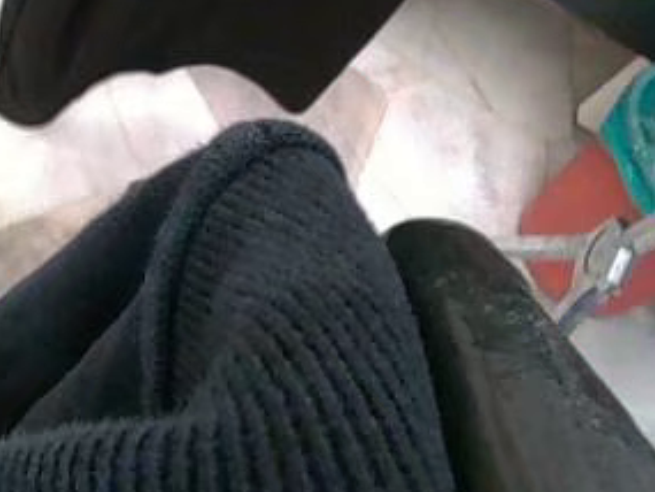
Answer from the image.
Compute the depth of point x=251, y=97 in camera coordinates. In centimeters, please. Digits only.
115.0
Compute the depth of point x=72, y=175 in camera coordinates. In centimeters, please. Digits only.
98.3
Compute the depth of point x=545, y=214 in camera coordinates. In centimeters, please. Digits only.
118.7
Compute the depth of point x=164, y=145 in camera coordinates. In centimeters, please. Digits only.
105.7
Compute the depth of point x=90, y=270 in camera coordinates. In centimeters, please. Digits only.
9.2
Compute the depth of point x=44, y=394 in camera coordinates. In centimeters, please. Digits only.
9.9
